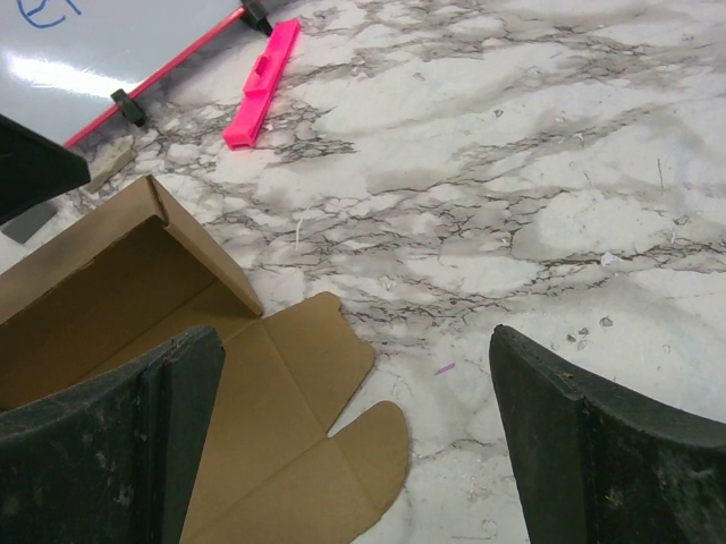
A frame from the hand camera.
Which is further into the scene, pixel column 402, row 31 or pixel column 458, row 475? Pixel column 402, row 31
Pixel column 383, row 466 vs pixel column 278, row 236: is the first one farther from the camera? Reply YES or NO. NO
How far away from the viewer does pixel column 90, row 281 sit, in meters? 0.279m
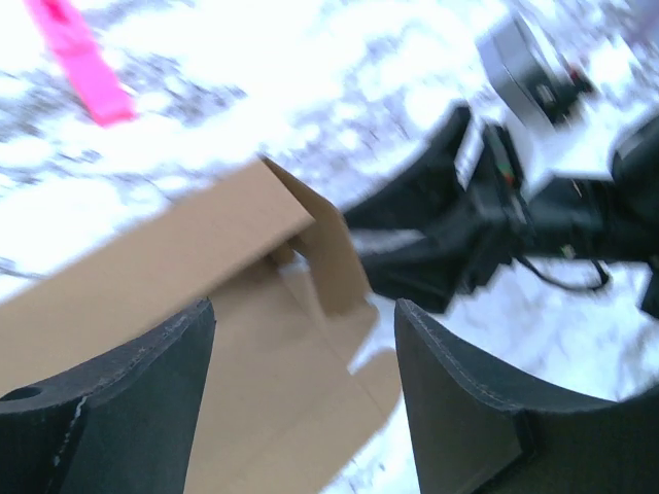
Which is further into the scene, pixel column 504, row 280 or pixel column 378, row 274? Pixel column 504, row 280
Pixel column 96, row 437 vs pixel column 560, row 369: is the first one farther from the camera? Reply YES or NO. NO
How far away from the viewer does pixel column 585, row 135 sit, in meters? 0.491m
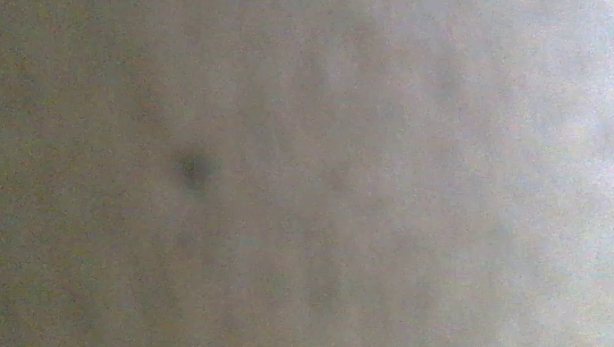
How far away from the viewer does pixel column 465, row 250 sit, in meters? 0.025m
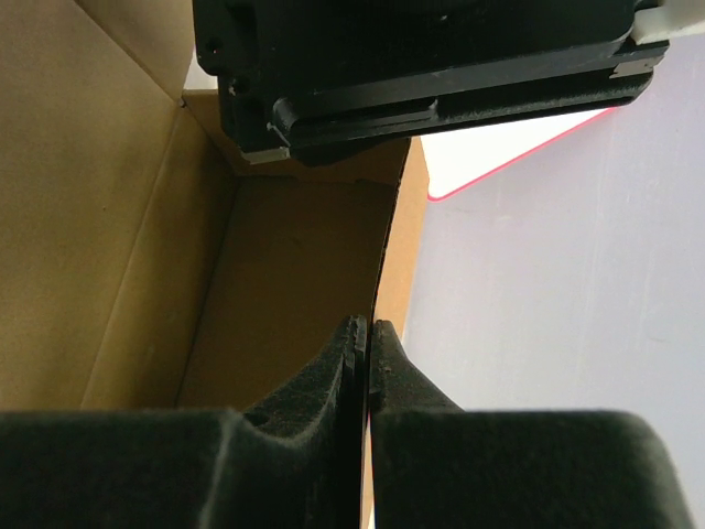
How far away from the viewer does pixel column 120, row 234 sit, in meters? 0.167m
